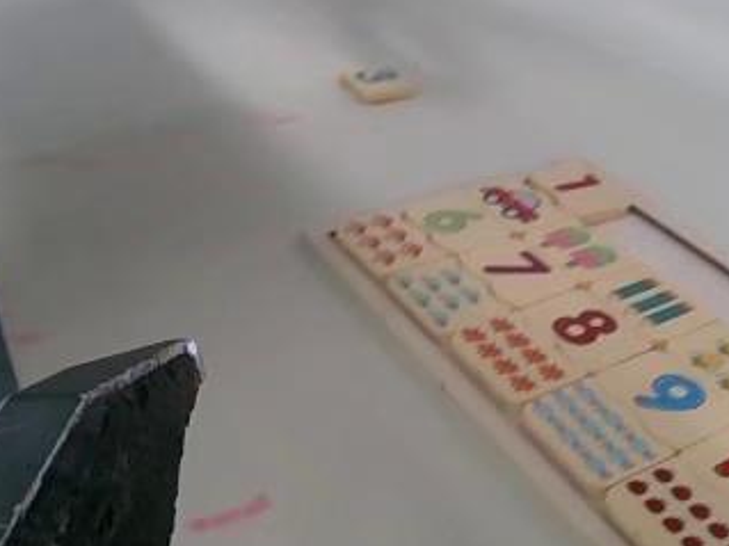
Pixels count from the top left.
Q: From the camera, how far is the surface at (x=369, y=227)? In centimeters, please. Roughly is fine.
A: 35 centimeters.
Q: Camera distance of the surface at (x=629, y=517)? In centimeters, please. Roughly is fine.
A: About 23 centimeters from the camera.
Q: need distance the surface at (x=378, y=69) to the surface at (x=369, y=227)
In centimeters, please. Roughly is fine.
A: It comes to 16 centimeters.
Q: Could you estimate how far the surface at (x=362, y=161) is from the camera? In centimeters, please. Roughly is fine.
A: Somewhere near 40 centimeters.
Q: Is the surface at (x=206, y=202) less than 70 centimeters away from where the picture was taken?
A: Yep
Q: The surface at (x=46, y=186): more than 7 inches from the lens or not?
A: Yep
